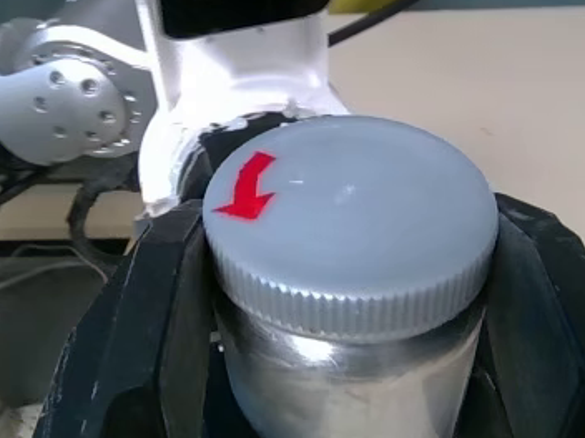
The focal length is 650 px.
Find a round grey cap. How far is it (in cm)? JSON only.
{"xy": [353, 226], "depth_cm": 11.4}
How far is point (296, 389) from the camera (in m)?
0.114
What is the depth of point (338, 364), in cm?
10.7
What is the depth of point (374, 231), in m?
0.113
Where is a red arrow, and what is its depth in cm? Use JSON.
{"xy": [248, 204], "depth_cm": 11.9}
